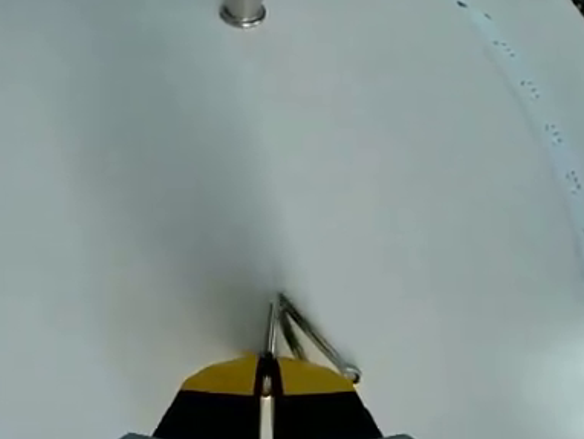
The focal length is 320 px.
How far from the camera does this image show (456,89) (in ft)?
0.59

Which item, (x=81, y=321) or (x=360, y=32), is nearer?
(x=81, y=321)

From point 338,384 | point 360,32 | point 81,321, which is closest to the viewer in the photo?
point 338,384

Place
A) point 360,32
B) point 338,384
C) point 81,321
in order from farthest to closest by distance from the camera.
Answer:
1. point 360,32
2. point 81,321
3. point 338,384

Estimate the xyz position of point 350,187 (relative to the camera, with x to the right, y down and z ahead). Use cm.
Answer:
(2.7, -1.5, 14.8)

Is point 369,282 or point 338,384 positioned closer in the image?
point 338,384

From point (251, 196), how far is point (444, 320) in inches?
4.30

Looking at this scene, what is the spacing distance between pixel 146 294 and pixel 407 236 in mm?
118

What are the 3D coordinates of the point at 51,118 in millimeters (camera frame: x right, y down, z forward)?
(-119, -52, 126)

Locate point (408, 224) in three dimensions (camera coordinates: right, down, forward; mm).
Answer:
(56, 2, 150)

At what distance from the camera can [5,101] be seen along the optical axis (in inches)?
4.77

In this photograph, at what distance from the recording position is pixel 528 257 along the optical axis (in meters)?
0.16

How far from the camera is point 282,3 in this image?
0.17 metres

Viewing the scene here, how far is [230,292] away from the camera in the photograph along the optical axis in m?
0.13

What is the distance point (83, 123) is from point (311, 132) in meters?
0.11

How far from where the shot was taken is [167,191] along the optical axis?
130mm

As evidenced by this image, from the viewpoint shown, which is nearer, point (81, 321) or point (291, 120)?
point (81, 321)

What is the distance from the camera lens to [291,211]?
0.14 m

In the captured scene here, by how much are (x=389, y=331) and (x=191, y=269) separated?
0.09m

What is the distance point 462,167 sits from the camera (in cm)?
16.6

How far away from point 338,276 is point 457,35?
0.682 feet

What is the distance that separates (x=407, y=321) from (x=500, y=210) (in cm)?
9.2

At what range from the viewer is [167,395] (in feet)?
0.36
